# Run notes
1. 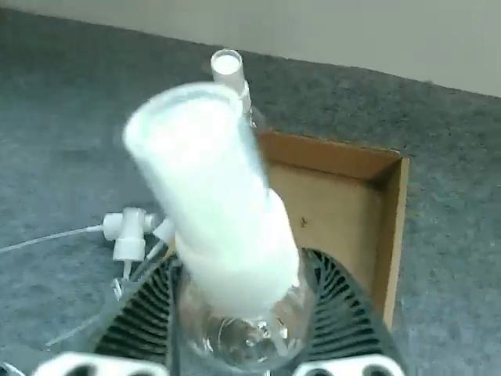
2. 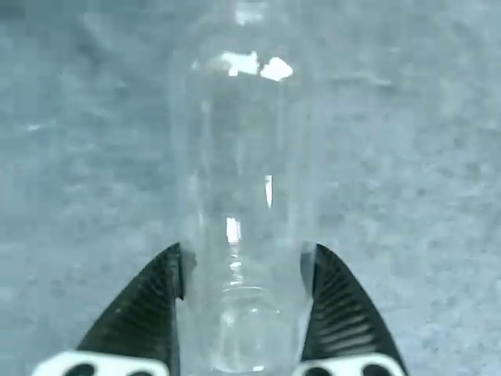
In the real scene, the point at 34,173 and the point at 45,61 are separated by 4.3 centimeters, point to point.
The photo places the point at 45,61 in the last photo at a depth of 12.6 centimeters.
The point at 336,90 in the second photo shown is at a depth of 13.1 centimeters.
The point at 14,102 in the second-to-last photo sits 40.3 centimeters from the camera.
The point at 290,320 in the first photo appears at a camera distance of 9.7 centimeters.
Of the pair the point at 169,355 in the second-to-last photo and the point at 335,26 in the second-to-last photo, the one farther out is the point at 335,26 in the second-to-last photo.
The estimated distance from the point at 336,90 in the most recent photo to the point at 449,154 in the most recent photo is 5.2 centimeters.
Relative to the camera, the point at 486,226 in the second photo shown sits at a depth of 15.0 centimeters.
